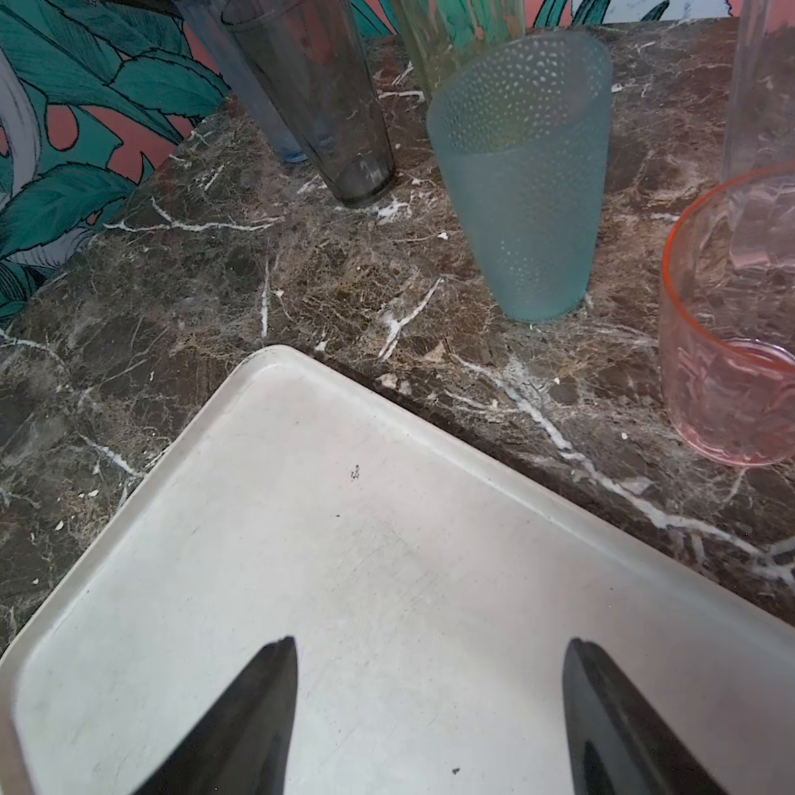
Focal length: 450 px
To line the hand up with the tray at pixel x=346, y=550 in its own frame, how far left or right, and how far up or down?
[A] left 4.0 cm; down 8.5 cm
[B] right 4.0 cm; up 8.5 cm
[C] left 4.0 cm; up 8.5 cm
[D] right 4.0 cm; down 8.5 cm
[A] left 4.0 cm; down 8.5 cm
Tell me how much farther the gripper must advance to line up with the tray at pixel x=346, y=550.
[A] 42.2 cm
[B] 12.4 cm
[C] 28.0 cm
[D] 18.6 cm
[B] 12.4 cm
